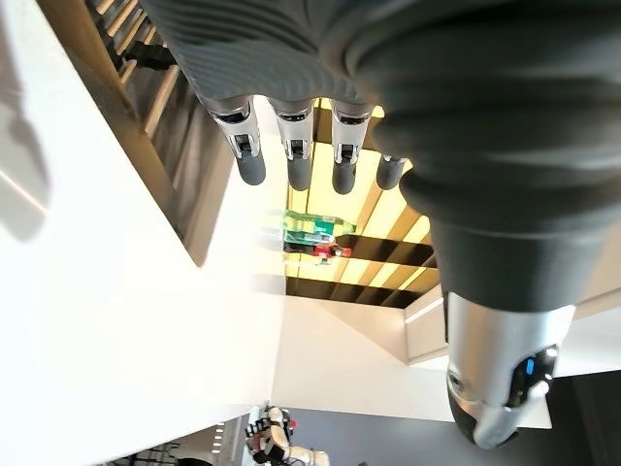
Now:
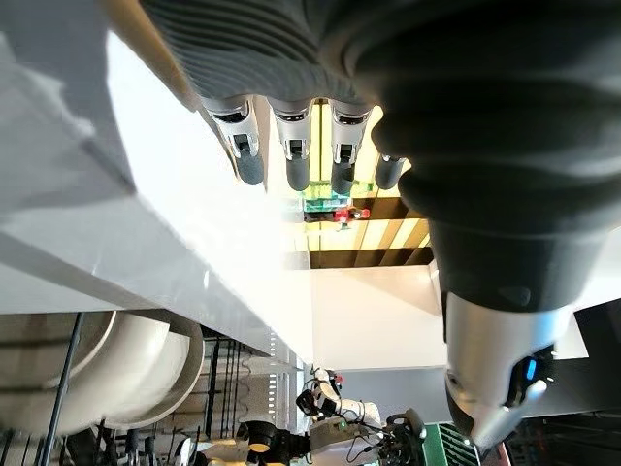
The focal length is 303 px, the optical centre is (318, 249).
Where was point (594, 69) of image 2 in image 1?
on the gripper
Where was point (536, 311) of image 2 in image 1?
on the gripper
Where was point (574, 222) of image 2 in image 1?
on the gripper
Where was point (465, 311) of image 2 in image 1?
on the gripper
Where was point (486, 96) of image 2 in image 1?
on the gripper
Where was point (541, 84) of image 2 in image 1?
on the gripper
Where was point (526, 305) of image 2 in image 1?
on the gripper
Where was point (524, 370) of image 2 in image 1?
on the gripper
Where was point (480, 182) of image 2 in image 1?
on the gripper
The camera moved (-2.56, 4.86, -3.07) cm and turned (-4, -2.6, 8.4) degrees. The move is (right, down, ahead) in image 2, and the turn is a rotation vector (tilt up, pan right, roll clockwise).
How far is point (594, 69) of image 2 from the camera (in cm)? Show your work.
In image 1: it moves with the camera, so can't triangulate
Estimated depth ~ 4.1 cm
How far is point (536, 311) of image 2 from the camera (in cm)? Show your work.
In image 1: it moves with the camera, so can't triangulate
Estimated depth ~ 6.5 cm
